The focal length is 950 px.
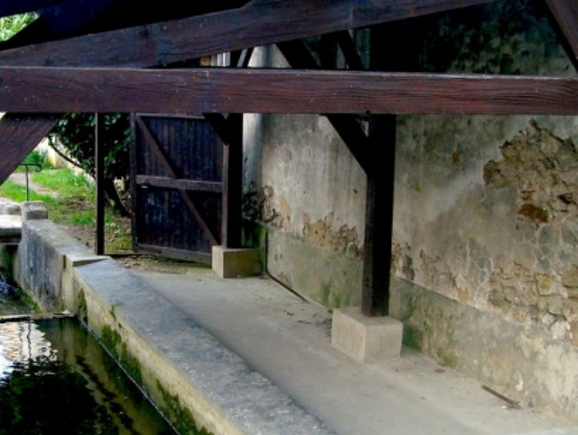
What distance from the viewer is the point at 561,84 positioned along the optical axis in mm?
4902

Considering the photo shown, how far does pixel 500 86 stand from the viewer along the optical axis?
4861 mm

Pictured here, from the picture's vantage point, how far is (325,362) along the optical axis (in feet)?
24.4

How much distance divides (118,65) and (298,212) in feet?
18.1

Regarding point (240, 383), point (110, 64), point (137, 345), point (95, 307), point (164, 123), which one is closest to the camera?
point (110, 64)

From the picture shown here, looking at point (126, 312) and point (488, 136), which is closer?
point (488, 136)

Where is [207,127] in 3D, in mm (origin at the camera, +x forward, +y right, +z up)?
(11027, -955, 1044)

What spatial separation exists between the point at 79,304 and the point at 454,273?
4728 millimetres

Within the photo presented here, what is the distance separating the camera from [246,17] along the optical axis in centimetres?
466

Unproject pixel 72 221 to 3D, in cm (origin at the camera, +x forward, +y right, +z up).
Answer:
(1415, -326, -5)

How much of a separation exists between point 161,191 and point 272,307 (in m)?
2.90

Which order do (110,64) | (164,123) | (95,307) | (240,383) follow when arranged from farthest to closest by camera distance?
(164,123) → (95,307) → (240,383) → (110,64)

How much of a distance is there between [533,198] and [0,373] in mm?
4961

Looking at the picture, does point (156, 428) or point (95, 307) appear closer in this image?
point (156, 428)

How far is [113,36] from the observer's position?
4.43m

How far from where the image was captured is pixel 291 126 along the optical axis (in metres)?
9.99

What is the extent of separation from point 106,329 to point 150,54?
5163mm

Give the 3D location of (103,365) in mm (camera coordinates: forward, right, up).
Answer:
(8829, -1742, -1390)

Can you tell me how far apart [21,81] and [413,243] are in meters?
4.28

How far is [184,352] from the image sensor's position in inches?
287

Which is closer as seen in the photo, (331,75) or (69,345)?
(331,75)

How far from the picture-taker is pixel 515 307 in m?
6.48

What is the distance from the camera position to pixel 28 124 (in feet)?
13.6
